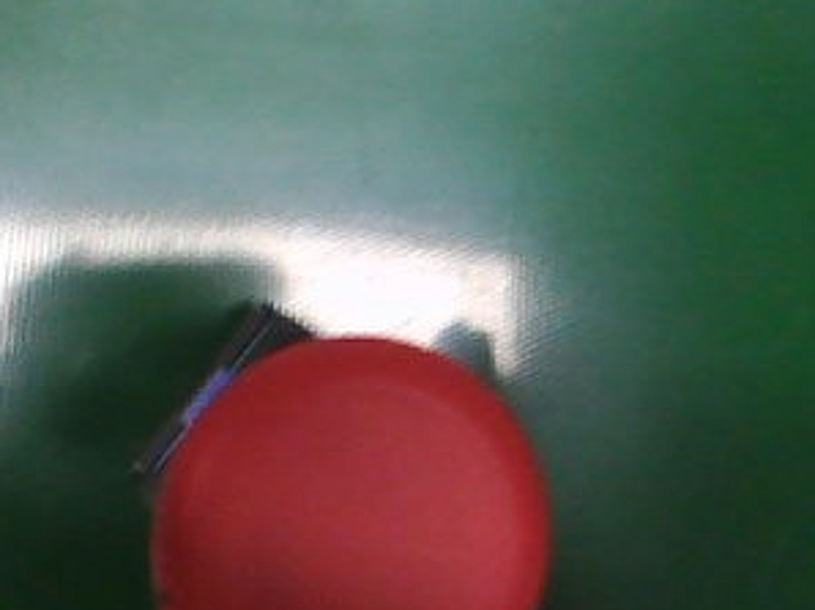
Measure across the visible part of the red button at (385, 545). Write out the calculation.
Actual span ≈ 3.9 cm
Edge pixels: (151, 545), (551, 545)
Span in pixels = 551 - 151 = 400 px
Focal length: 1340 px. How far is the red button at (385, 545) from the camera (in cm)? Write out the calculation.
Distance = focal length · actual span / span in pixels = 1340 · 3.9 / 400 = 13.1 cm
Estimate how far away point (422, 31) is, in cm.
20.7
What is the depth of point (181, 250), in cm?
19.9
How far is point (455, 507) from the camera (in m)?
0.131
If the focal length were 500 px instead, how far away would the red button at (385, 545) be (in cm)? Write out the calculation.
Distance = focal length · actual span / span in pixels = 500 · 3.9 / 400 = 4.9 cm
